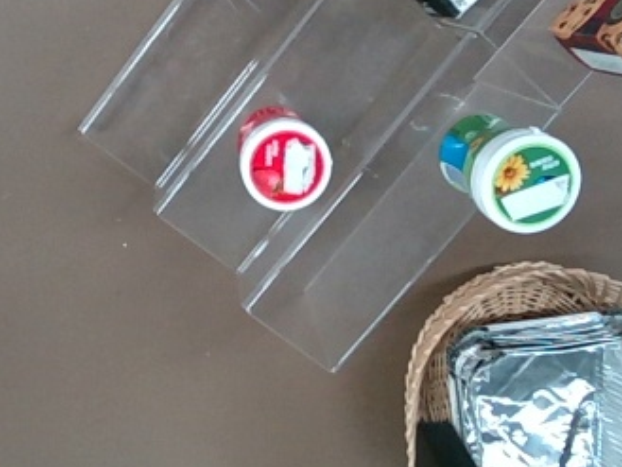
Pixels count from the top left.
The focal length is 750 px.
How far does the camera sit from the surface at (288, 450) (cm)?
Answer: approximately 68.6 cm
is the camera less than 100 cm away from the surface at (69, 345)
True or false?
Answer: true
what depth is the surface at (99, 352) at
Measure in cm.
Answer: approximately 63.8 cm
